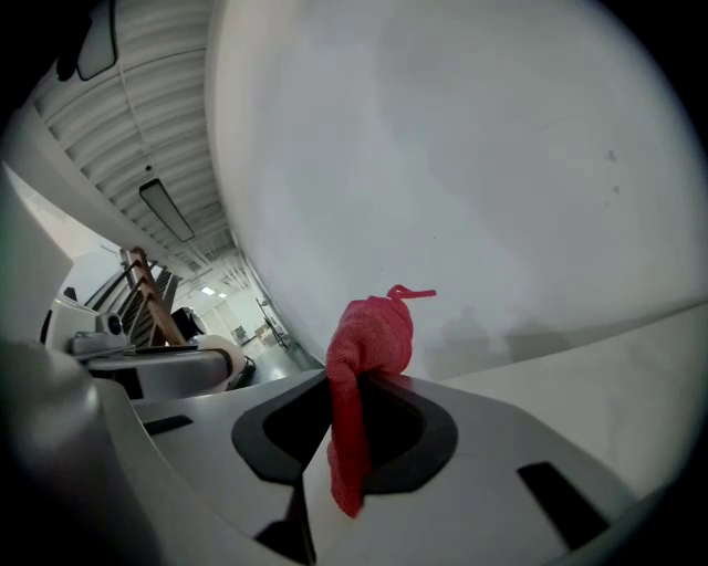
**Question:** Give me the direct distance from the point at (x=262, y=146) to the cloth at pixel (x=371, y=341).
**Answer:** approx. 22.7in

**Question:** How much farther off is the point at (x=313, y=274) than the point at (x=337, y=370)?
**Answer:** approx. 18.1in

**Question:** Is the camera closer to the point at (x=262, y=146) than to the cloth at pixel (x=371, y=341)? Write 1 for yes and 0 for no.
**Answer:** 0

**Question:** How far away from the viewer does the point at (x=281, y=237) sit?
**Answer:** approx. 23.7in

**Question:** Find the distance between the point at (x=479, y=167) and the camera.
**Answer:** approx. 4.6in

